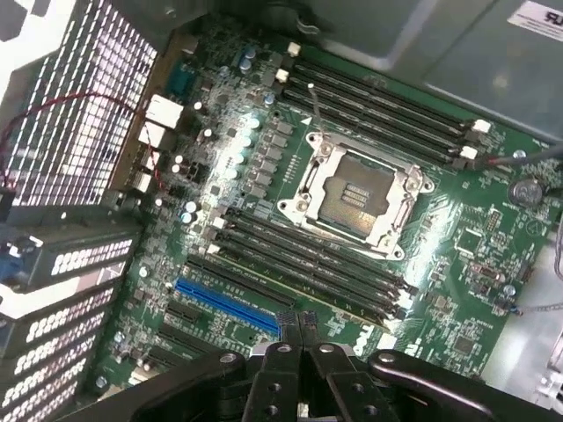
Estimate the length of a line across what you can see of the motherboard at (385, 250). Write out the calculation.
Physical size ≈ 30.8 cm
Endpoints: (138, 195), (526, 282)
Apparent size = √((526 − 138)² + (282 − 195)²) = 398 px
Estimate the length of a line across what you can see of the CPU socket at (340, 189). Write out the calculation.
Physical size ≈ 8.5 cm
Endpoints: (303, 174), (407, 217)
Apparent size = √((407 − 303)² + (217 − 174)²) = 113 px
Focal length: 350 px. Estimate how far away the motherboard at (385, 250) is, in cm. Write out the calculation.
Depth = focal length × physical size / apparent size = 350 × 30.8 / 398 = 27.1 cm
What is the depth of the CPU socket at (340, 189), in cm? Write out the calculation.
Depth = focal length × physical size / apparent size = 350 × 8.5 / 113 = 26.3 cm
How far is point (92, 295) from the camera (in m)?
0.243
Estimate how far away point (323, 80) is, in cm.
26.2
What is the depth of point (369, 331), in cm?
27.1
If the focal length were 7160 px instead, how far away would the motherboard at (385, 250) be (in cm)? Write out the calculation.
Depth = focal length × physical size / apparent size = 7160 × 30.8 / 398 = 554.1 cm
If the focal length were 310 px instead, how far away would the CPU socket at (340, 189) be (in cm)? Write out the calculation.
Depth = focal length × physical size / apparent size = 310 × 8.5 / 113 = 23.3 cm
